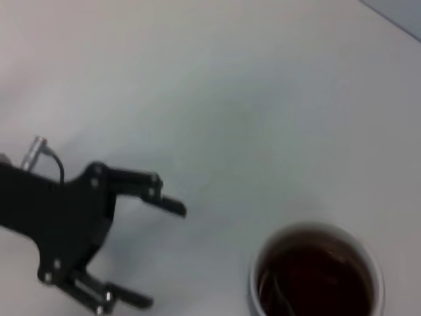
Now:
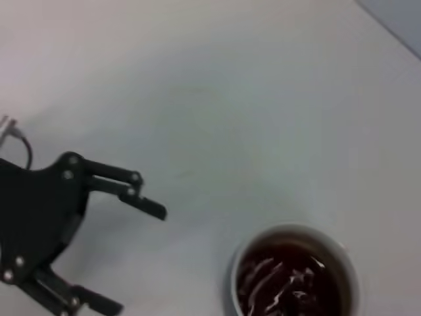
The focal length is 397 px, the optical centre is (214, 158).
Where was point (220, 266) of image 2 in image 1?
[244, 264]
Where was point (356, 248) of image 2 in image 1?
[381, 240]
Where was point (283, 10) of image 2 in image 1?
[293, 16]
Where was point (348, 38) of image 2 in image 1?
[360, 35]
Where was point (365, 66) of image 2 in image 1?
[379, 61]
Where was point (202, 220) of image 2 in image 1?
[224, 221]
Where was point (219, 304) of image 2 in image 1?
[244, 302]
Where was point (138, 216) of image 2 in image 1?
[162, 221]
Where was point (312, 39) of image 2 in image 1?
[324, 39]
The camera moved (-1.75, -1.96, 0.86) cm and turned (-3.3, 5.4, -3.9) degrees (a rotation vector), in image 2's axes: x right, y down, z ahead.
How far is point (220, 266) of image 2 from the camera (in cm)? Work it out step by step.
In image 1: (244, 264)
Lens distortion: small
Without the rotation = (244, 264) rotated by (3.3, -5.4, 3.9) degrees = (200, 240)
Shift in y = 240 − 266 = -26 px
Pixels from centre = 240 − 158 = 82 px
Depth = (focal length × move down − pixels from centre × move ahead) / shift = (397 × (-1.96) − 82 × 0.86) / (-26) = (-778.12 − 70.52) / (-26) = -848.64 / (-26) = 32.6 cm
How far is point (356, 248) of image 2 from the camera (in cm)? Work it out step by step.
In image 1: (381, 240)
Lens distortion: small
Without the rotation = (381, 240) rotated by (3.3, -5.4, 3.9) degrees = (332, 224)
Shift in x = 332 − 356 = -24 px
Pixels from centre = 332 − 214 = 118 px
Depth = (focal length × move right − pixels from centre × move ahead) / shift = (397 × (-1.75) − 118 × 0.86) / (-24) = (-694.75 − 101.48) / (-24) = -796.23 / (-24) = 33.2 cm
